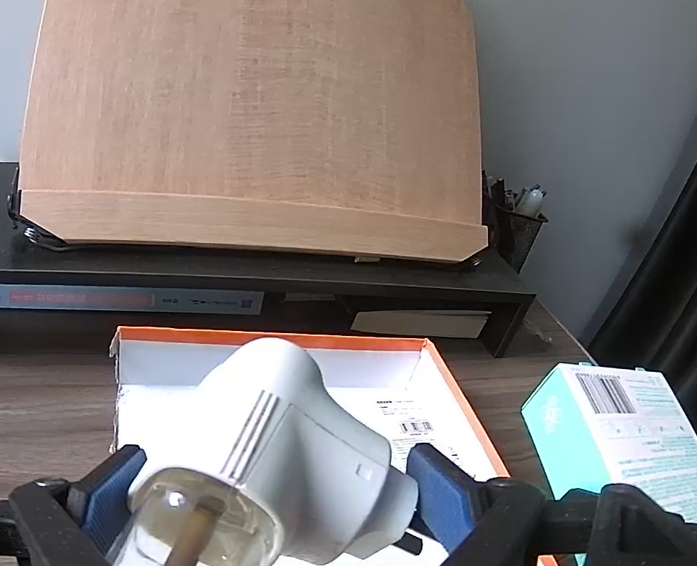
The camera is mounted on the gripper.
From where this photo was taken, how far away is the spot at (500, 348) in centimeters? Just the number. 49.3
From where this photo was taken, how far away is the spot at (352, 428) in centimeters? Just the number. 12.5
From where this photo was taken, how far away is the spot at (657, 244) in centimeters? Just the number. 76.7
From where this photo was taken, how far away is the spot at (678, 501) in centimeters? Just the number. 14.9
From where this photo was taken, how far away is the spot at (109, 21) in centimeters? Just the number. 33.6
